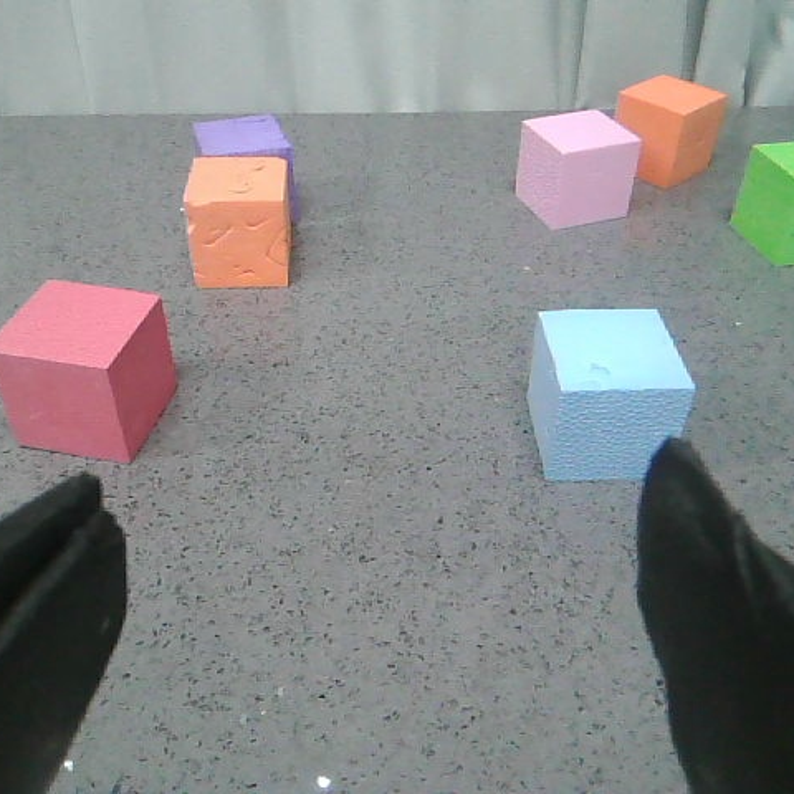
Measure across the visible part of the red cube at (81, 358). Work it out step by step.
Physical size: about 8.2 cm
Opposite edges: (67, 452), (92, 286)
Size in the image = sqrt((92 - 67)^2 + (452 - 286)^2) = 168 px
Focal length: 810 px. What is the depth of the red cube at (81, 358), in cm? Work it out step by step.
Depth = focal length * physical size / size in the image = 810 * 8.2 / 168 = 39.5 cm
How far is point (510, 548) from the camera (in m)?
0.360
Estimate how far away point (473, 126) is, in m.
0.729
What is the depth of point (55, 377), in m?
0.369
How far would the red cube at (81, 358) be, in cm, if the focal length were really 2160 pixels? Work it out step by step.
Depth = focal length * physical size / size in the image = 2160 * 8.2 / 168 = 105.4 cm
